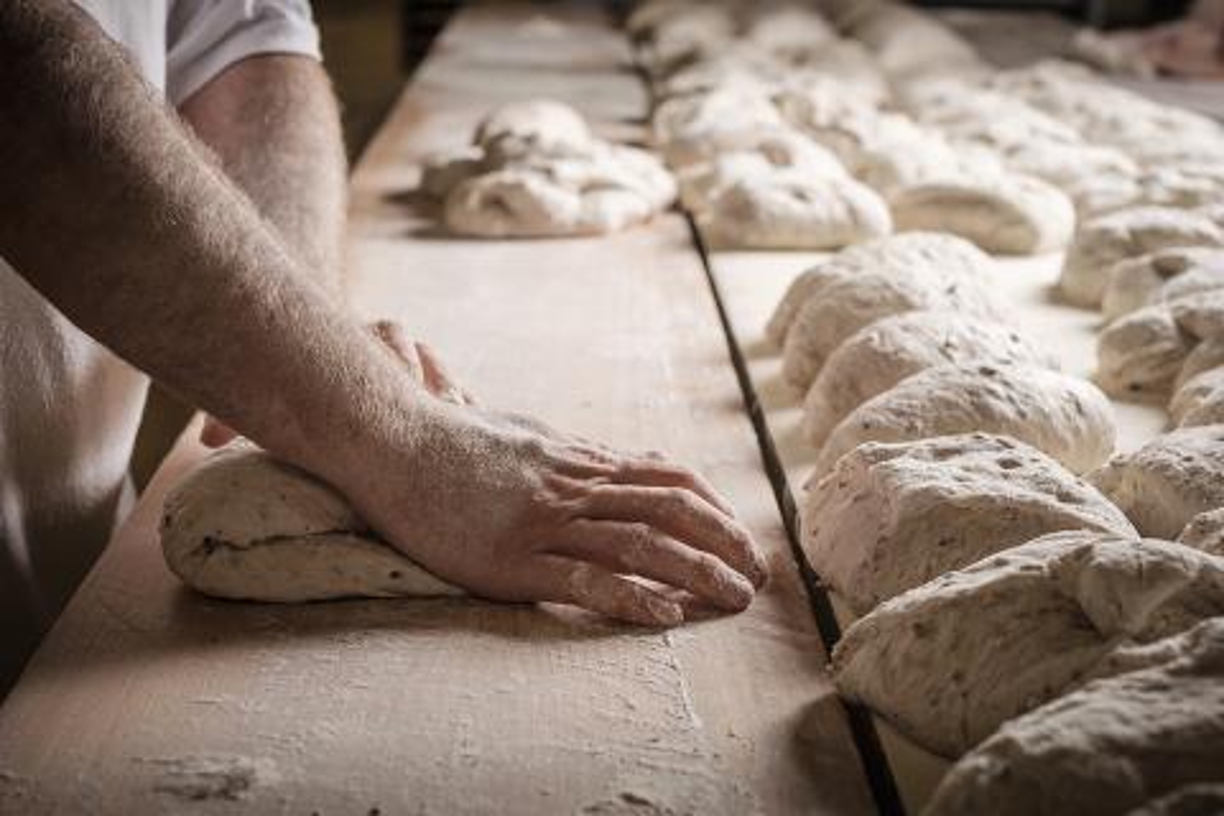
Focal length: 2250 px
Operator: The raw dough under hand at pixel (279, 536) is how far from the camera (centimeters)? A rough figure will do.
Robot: 108 cm from the camera.
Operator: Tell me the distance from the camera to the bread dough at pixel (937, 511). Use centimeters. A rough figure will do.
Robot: Maybe 105 cm.
